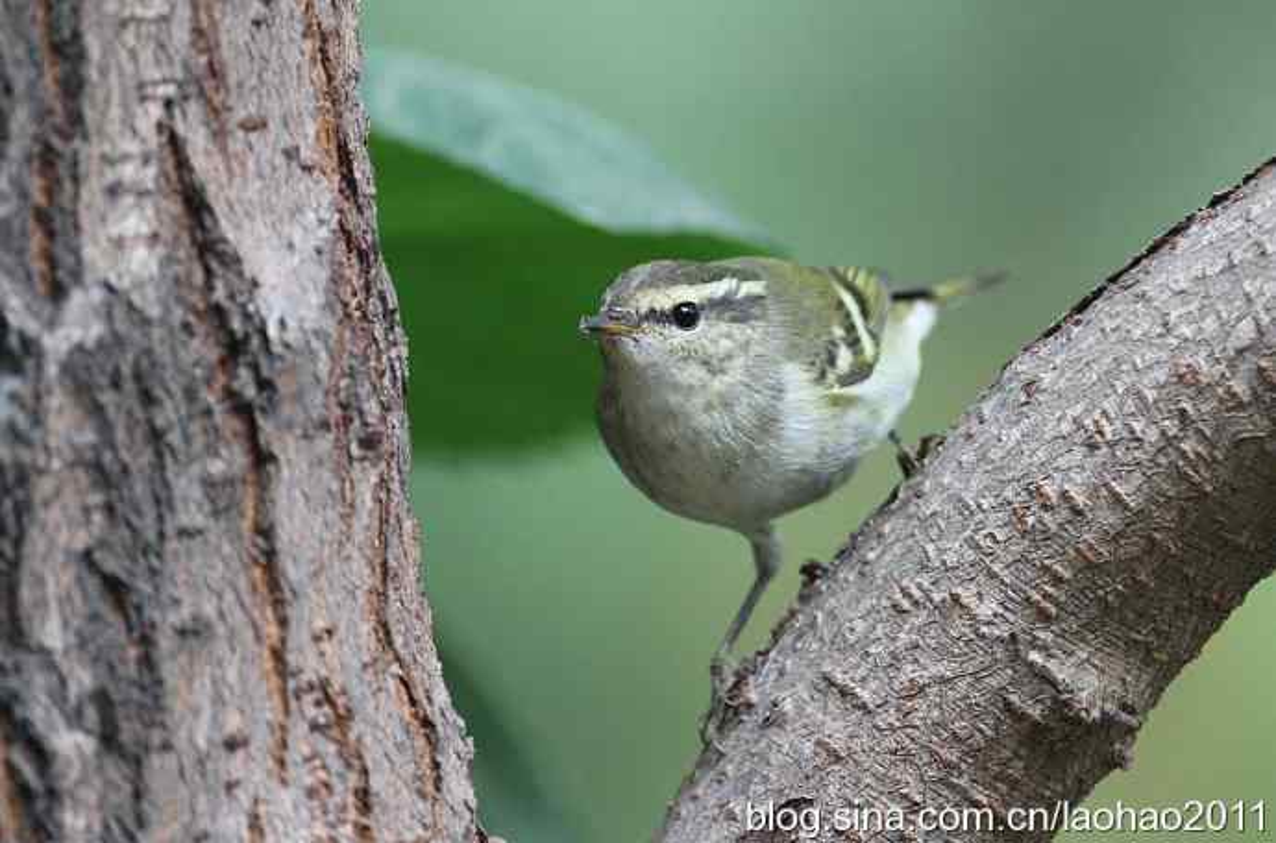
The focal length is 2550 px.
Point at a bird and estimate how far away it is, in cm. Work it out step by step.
Location: (757, 390)
Endpoints: (646, 494), (883, 272)
Apparent size = √((883 - 646)² + (494 - 272)²) = 325 px
True size ≈ 4.2 cm
Distance from the camera = focal length · true size / apparent size = 2550 · 4.2 / 325 = 33.0 cm
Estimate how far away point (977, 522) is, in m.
0.244
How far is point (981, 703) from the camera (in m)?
0.243
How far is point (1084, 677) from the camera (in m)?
0.241
